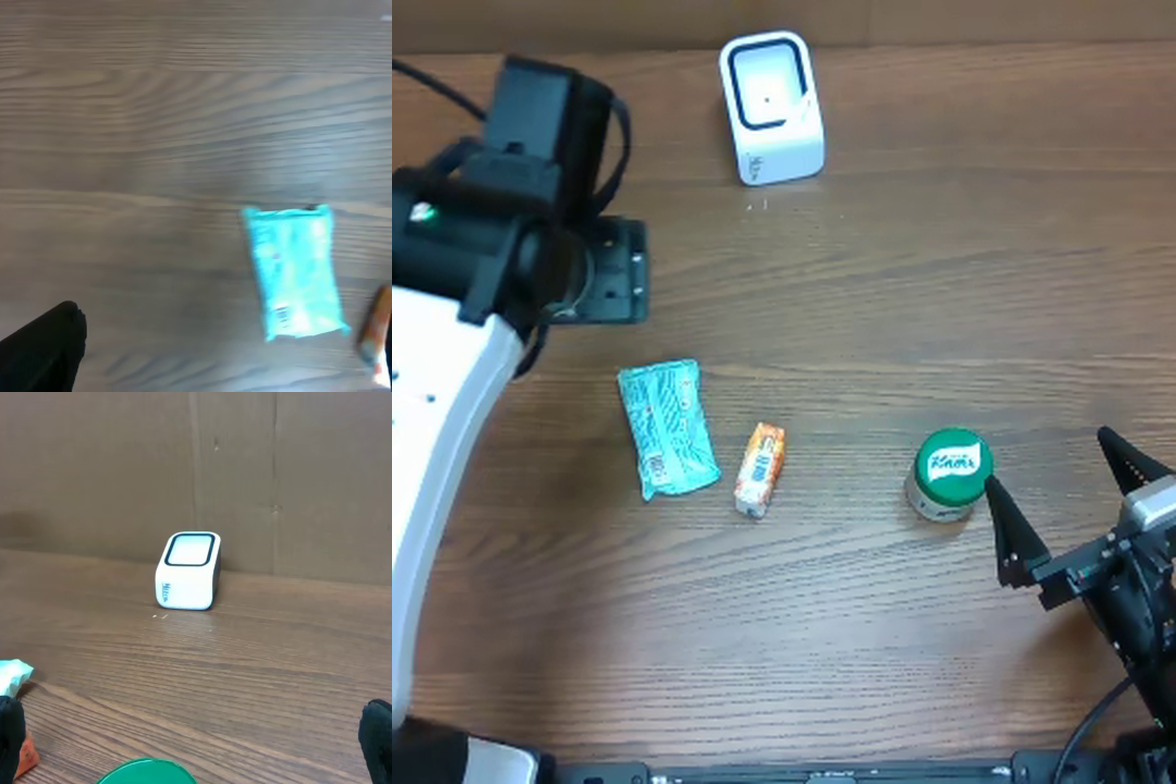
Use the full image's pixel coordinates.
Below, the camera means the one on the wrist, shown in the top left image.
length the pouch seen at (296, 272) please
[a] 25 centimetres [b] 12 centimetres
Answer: [b]
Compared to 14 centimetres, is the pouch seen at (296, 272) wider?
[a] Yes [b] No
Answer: [b]
